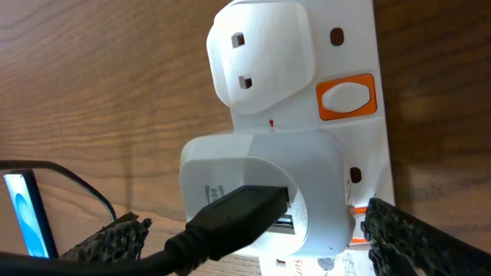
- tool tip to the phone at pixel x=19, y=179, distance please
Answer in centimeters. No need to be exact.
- 35 cm
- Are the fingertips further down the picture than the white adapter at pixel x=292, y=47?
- Yes
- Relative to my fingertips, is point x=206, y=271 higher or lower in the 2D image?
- Lower
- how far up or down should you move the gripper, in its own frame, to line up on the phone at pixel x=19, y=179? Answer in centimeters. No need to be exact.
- Down by 11 cm
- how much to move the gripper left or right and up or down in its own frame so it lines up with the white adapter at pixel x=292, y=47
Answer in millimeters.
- Right by 19 mm, up by 63 mm
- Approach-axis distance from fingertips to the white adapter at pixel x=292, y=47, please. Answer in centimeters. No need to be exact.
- 3 cm
